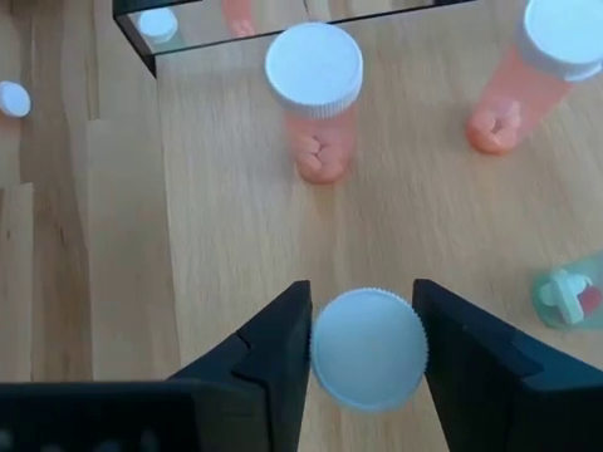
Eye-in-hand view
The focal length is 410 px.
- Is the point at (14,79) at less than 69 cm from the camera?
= Yes
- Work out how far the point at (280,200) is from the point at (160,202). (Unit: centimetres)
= 19.3
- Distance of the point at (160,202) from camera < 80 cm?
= Yes
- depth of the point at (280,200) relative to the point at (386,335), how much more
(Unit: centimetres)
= 7.5
